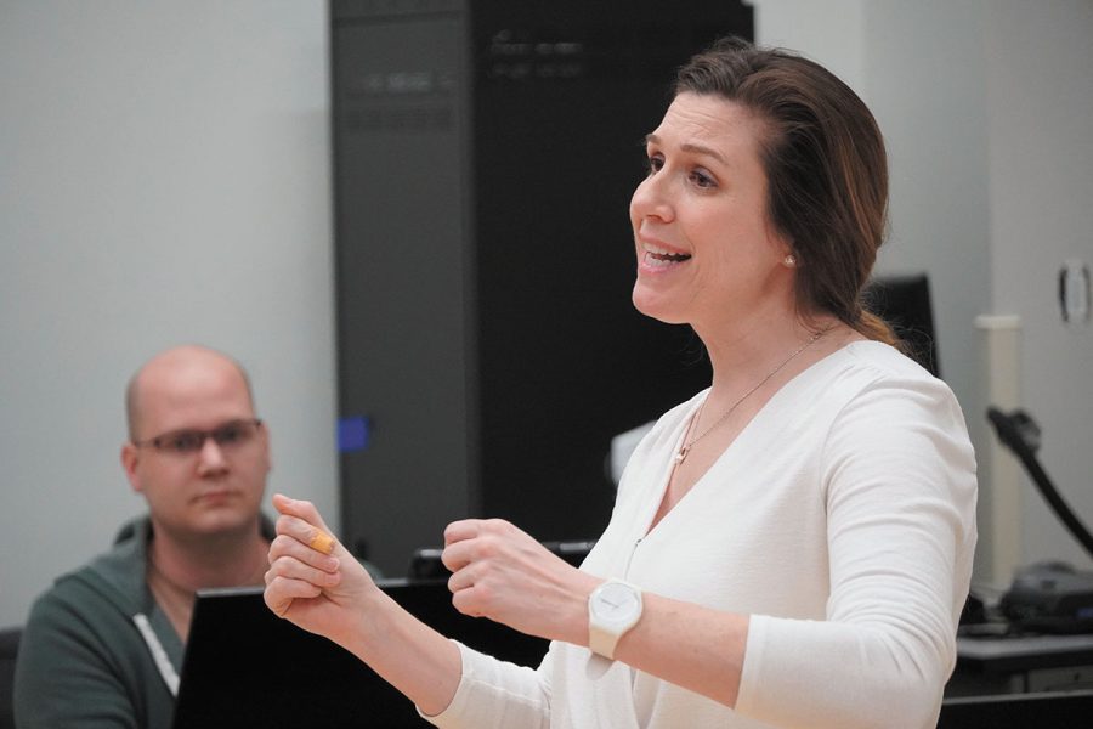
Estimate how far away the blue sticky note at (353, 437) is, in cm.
717.2
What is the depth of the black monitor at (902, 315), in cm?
585.9
